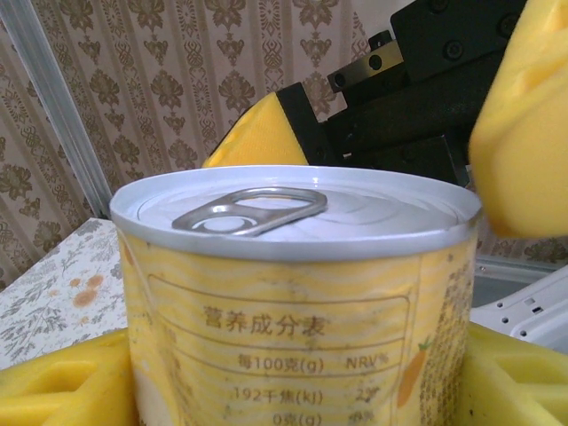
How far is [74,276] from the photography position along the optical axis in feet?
2.188

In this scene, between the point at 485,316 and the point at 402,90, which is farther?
the point at 485,316

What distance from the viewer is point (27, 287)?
2.135 ft

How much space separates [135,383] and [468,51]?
130 millimetres

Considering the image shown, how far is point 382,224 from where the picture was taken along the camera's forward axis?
0.220ft

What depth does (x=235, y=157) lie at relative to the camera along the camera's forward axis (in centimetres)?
12.8

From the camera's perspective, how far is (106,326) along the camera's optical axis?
570 millimetres

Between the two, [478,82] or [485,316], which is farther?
[485,316]

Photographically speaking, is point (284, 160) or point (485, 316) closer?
point (284, 160)

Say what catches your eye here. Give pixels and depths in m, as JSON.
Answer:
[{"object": "short tin", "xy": [292, 293], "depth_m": 0.044}]

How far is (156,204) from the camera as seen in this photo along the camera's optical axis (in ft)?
0.242

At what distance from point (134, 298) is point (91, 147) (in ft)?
2.763

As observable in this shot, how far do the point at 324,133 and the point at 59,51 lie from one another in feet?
2.358

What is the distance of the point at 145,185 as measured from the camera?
3.04 inches

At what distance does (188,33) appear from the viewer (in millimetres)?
562

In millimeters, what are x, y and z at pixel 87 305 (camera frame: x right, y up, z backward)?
(-354, -163, -607)

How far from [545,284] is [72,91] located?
2.770 feet

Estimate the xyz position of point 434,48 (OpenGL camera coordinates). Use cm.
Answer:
(4.9, 5.5, -11.3)
